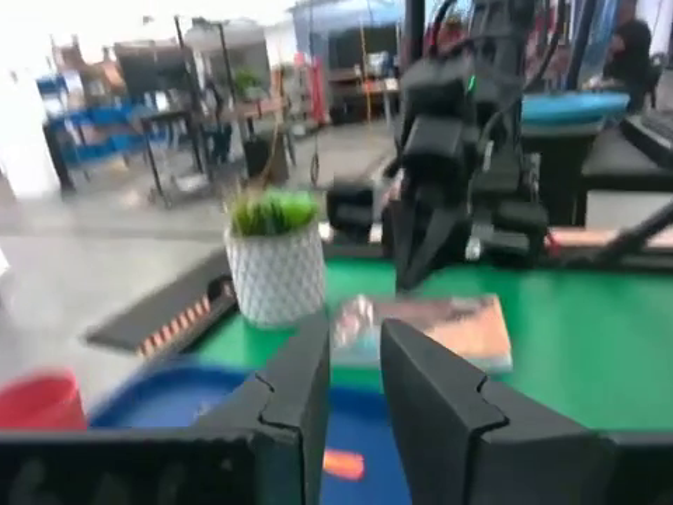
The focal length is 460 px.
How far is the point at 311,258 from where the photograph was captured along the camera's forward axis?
2.425 feet

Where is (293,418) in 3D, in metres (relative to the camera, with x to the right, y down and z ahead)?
(-0.006, 0.022, 0.061)

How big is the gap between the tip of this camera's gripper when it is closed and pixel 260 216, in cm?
61.1

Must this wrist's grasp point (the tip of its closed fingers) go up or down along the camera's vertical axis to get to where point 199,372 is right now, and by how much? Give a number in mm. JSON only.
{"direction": "down", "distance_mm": 140}

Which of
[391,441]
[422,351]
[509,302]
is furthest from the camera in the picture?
[509,302]

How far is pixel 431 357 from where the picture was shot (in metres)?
0.084

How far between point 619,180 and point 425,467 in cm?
91.7

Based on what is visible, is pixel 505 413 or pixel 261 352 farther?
pixel 261 352

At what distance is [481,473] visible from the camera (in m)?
0.056

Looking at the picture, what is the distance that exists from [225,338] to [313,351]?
0.679 m

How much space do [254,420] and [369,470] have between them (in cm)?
47.4

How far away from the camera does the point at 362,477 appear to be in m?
0.471

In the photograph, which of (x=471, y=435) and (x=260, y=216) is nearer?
(x=471, y=435)

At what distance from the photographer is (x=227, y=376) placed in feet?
1.945

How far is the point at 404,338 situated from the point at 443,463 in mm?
29

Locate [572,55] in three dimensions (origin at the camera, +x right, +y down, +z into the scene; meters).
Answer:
(0.428, -0.358, 0.841)

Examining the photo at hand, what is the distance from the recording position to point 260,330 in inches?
29.87

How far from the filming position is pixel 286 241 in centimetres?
69.4

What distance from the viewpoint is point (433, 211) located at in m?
0.446

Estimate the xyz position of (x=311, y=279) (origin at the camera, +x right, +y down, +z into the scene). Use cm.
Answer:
(-4.2, 4.5, 75.1)

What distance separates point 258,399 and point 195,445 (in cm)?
3.2

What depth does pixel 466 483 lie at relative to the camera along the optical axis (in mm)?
61

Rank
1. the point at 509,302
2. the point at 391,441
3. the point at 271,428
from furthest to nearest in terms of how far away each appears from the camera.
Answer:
the point at 509,302 → the point at 391,441 → the point at 271,428

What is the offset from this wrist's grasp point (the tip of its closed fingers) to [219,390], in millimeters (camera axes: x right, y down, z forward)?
(-160, 162, 480)

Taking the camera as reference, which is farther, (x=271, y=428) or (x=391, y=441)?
(x=391, y=441)

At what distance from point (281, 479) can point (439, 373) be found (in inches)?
1.70

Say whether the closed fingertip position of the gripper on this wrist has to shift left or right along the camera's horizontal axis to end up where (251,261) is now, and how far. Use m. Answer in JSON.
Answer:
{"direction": "left", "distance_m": 0.138}
